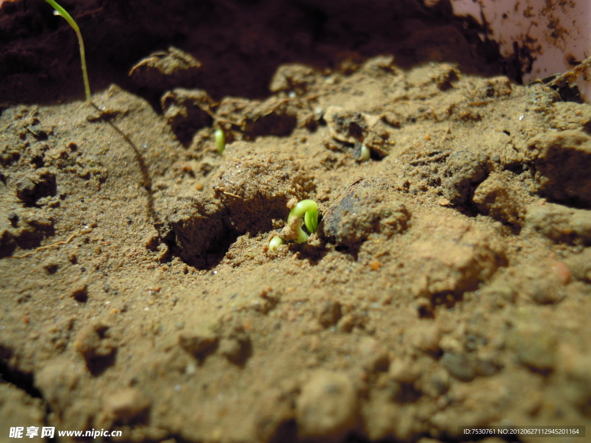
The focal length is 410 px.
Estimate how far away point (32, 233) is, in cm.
8.5
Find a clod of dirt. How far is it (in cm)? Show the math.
Pixel: (258, 187)
Opposite edges: (217, 197), (306, 173)
Span in the image = √((306 − 217)² + (197 − 173)²) = 92 px
Actual span ≈ 2.0 cm
Depth = focal length × actual span ÷ span in the image = 410 × 2.0 ÷ 92 = 8.9 cm
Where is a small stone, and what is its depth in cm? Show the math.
Pixel: (365, 213)
Opposite edges: (323, 226), (401, 202)
Span in the image = √((401 − 323)² + (226 − 202)²) = 82 px
Actual span ≈ 1.5 cm
Depth = focal length × actual span ÷ span in the image = 410 × 1.5 ÷ 82 = 7.5 cm
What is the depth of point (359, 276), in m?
0.07
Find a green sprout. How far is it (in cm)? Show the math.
Pixel: (296, 224)
Opposite edges: (272, 250), (316, 203)
Span in the image = √((316 − 272)² + (250 − 203)²) = 64 px
Actual span ≈ 1.3 cm
Depth = focal length × actual span ÷ span in the image = 410 × 1.3 ÷ 64 = 8.3 cm
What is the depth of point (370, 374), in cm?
6.3
